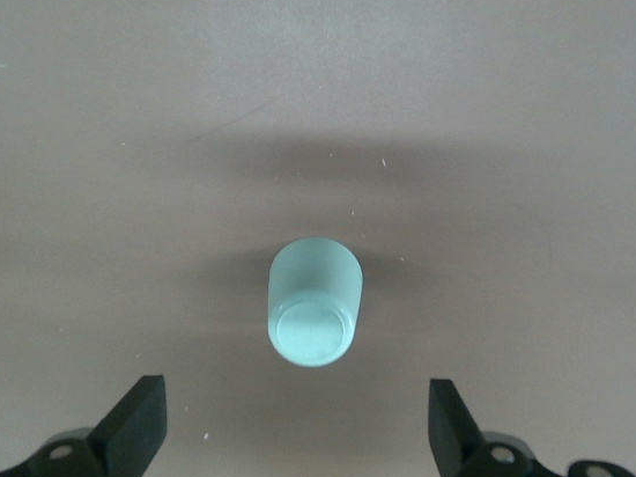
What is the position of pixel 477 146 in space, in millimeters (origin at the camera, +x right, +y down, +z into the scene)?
(120, -69, 330)

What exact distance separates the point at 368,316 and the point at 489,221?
0.413 ft

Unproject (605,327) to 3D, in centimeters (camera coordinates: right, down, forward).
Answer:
(24.5, 7.6, 37.4)

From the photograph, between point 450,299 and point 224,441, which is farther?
point 224,441

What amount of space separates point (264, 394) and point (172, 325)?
0.102 metres

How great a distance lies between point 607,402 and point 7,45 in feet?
1.865

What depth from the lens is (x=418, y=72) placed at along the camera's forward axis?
1.034ft

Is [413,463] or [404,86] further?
[413,463]

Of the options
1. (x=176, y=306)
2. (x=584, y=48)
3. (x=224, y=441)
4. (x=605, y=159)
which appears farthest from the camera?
(x=224, y=441)

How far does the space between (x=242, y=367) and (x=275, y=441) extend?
8.5 cm

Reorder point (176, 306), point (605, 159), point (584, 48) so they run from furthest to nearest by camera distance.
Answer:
1. point (176, 306)
2. point (605, 159)
3. point (584, 48)

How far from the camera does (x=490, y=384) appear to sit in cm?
39.6

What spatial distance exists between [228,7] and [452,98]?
0.172 meters

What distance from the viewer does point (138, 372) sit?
405 millimetres

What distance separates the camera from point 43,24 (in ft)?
1.034

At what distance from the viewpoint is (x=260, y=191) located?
0.348 metres

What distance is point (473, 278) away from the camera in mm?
365

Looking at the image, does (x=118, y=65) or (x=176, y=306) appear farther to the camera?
(x=176, y=306)

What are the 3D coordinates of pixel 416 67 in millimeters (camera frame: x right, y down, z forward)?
(71, -122, 314)

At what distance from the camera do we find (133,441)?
12.8 cm

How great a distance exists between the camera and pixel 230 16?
0.309 metres

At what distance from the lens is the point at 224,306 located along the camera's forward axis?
38.1 centimetres

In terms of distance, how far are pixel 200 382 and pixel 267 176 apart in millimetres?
198
